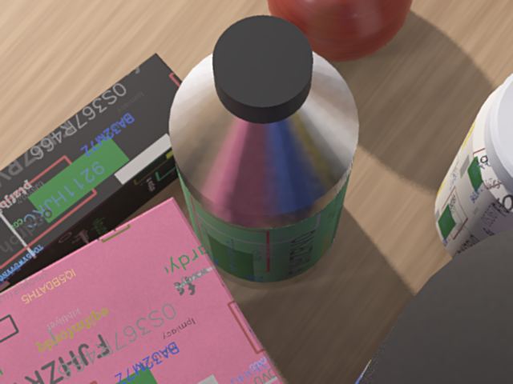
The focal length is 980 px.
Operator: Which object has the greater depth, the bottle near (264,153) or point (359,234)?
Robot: point (359,234)
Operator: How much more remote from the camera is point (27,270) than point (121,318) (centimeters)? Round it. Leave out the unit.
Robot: 15
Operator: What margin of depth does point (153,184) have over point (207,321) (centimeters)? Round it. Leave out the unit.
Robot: 17
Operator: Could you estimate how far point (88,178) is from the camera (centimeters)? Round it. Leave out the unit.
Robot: 42
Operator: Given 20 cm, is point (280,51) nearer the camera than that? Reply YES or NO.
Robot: NO
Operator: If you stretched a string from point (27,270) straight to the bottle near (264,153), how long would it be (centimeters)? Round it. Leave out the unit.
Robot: 15
